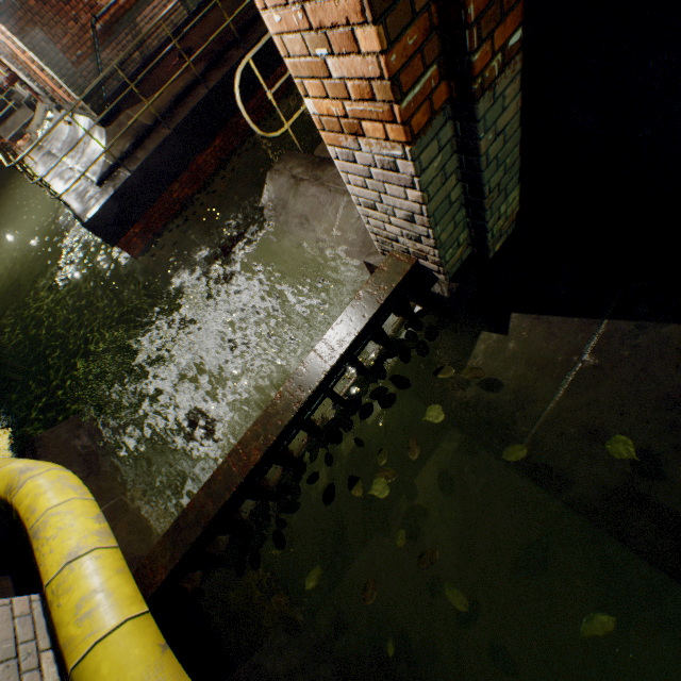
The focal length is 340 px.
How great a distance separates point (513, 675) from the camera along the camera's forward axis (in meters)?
1.87

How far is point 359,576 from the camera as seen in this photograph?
2.38 m

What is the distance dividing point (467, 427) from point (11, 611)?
9.64 ft

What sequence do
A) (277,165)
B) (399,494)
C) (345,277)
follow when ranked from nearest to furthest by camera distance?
1. (399,494)
2. (345,277)
3. (277,165)

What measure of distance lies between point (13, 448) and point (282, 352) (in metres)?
15.8

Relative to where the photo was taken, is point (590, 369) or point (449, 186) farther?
point (590, 369)

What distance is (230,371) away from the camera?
12.6 feet

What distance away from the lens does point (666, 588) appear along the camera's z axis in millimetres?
1777

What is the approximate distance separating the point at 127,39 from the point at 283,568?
11.1 m

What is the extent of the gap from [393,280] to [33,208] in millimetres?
33119

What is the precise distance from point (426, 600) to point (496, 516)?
695 mm

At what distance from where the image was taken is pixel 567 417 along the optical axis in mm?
2148

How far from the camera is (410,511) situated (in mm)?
2428

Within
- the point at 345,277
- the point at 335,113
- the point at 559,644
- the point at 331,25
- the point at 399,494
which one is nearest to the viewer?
the point at 331,25

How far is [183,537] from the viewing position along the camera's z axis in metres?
2.23

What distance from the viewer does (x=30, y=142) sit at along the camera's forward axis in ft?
44.4

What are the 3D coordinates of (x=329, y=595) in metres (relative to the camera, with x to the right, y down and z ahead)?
(-0.08, 1.80, 2.41)

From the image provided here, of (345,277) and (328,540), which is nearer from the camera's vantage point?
(328,540)

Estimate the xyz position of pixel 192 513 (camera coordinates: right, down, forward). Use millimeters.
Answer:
(-998, 1162, 2289)

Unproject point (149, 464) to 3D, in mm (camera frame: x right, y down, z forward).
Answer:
(-1929, 1252, 3439)

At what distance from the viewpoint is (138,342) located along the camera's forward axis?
13.6m

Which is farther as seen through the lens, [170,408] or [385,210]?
[170,408]

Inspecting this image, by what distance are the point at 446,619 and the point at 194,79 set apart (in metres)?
10.6
